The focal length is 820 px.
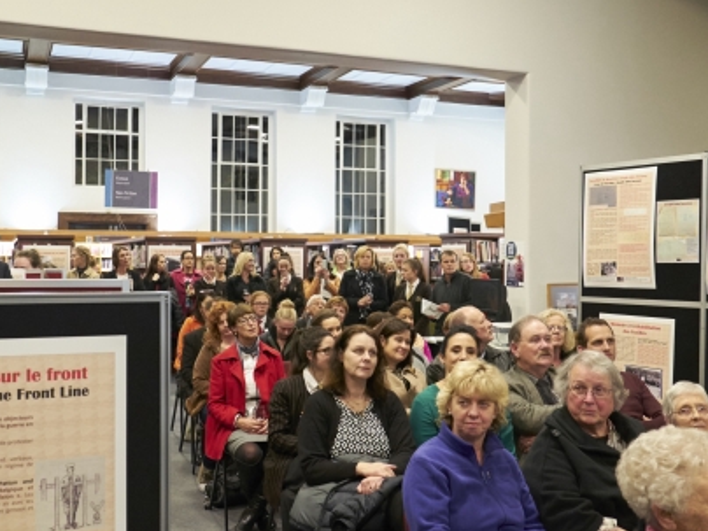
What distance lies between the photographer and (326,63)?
643cm

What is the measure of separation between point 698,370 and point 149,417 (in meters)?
4.25

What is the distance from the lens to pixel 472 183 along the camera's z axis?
17.7 metres

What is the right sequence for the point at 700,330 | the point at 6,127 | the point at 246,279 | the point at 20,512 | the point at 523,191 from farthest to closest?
the point at 6,127
the point at 246,279
the point at 523,191
the point at 700,330
the point at 20,512

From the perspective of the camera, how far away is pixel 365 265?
8781mm

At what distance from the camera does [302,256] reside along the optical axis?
12.8m

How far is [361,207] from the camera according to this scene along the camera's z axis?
1709cm

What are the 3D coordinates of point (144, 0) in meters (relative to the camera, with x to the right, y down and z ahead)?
(-1.42, -1.80, 5.53)

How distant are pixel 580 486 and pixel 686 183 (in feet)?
8.92

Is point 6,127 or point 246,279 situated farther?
point 6,127

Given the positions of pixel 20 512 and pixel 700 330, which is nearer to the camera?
pixel 20 512

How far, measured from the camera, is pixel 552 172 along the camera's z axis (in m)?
6.88

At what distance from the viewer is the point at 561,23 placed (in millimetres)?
7017

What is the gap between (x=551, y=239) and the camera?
22.6ft

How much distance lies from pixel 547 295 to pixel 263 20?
3156 mm

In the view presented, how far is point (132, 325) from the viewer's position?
4.19 ft

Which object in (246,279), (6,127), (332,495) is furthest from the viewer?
(6,127)

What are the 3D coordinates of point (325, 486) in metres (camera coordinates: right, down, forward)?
(-0.13, 0.95, 3.53)

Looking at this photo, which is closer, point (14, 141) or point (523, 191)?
point (523, 191)

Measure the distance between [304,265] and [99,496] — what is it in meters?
11.5

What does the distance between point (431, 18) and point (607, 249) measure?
2.36 m

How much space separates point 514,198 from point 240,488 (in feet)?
11.0

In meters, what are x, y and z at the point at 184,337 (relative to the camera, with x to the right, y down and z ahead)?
(-1.33, 0.57, 6.44)
